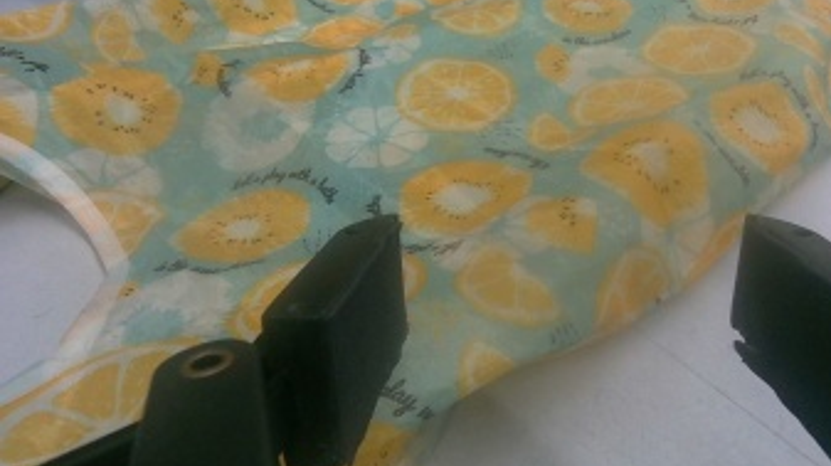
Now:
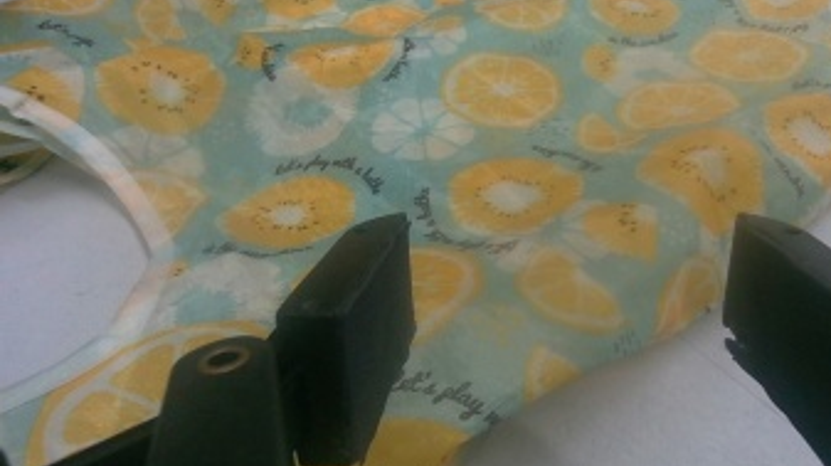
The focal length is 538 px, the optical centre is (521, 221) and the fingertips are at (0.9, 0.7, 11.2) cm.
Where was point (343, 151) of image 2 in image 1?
[299, 163]
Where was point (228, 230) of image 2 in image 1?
[181, 247]
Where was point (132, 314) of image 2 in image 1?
[79, 335]
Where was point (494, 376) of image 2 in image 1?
[429, 372]
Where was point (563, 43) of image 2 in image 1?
[517, 45]
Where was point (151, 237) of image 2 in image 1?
[108, 257]
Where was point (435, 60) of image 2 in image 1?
[390, 69]
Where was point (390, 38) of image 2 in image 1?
[347, 50]
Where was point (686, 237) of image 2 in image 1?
[626, 229]
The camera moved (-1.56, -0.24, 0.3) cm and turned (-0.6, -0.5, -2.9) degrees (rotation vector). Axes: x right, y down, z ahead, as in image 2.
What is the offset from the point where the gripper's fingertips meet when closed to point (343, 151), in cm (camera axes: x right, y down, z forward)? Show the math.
In image 1: (299, 163)
Lens distortion: small
Corrected for the turn = (299, 163) rotated by (0.6, 0.5, 2.9) degrees = (308, 146)
Shift in x = 308 - 343 = -35 px
Pixels from centre = 308 - 521 = -213 px
Depth = (focal length · move right - pixels from centre · move ahead) / shift = (538 · (-1.56) - (-213) · 0.3) / (-35) = (-839.28 - (-63.9)) / (-35) = -775.38 / (-35) = 22.2 cm
Right of the camera = (x - centre x) · depth / focal length = (343 - 521) · 22.2 / 538 = -7.3 cm
Down from the camera = (y - centre y) · depth / focal length = (151 - 221) · 22.2 / 538 = -2.9 cm
From the fingertips = (right, down, depth) - fingertips = (-7.3, -2.9, 22.2) - (0.9, 0.7, 11.2) = (-8.2, -3.6, 11.0) cm
If I closed now, would that point be between the fingertips? no
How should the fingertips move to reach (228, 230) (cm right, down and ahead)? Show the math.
In image 1: (181, 247)
Lens distortion: small
Corrected for the turn = (181, 247) rotated by (0.6, 0.5, 2.9) degrees = (187, 224)
Shift in x = 187 - 228 = -41 px
Pixels from centre = 187 - 521 = -334 px
Depth = (focal length · move right - pixels from centre · move ahead) / shift = (538 · (-1.56) - (-334) · 0.3) / (-41) = (-839.28 - (-100.2)) / (-41) = -739.08 / (-41) = 18.0 cm
Right of the camera = (x - centre x) · depth / focal length = (228 - 521) · 18.0 / 538 = -9.8 cm
Down from the camera = (y - centre y) · depth / focal length = (230 - 221) · 18.0 / 538 = 0.3 cm
From the fingertips = (right, down, depth) - fingertips = (-9.8, 0.3, 18.0) - (0.9, 0.7, 11.2) = (-10.7, -0.4, 6.8) cm
If I closed now, would that point be between the fingertips? no
